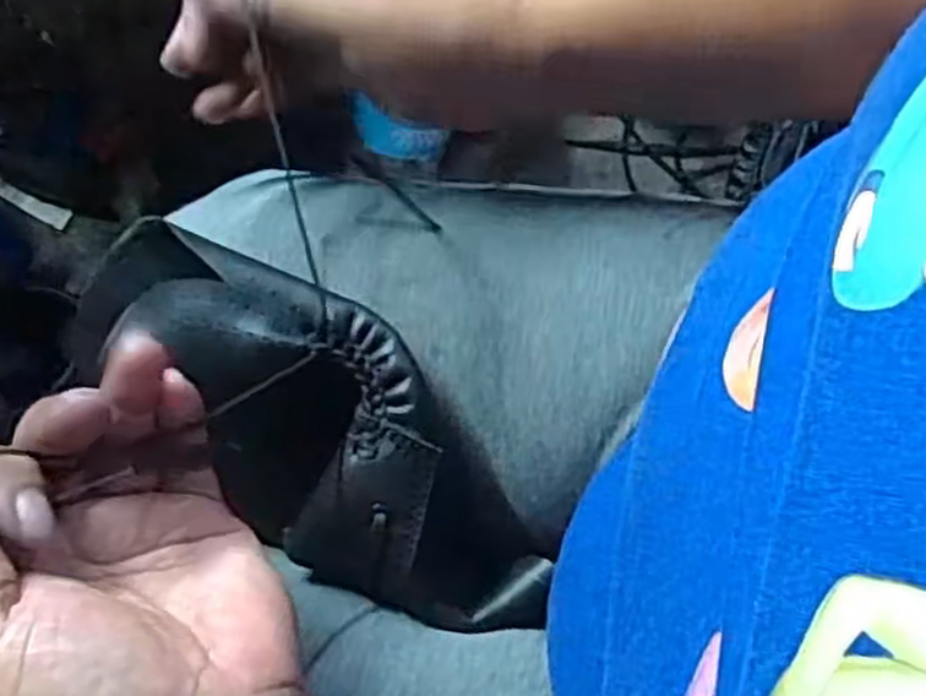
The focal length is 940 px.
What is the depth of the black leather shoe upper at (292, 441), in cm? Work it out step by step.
Opposite edges: (115, 240), (542, 621)
Real size ≈ 20.9 cm
Apparent size = √((542 − 115)² + (621 − 240)²) = 572 px
Depth = focal length × real size / apparent size = 940 × 20.9 / 572 = 34.3 cm
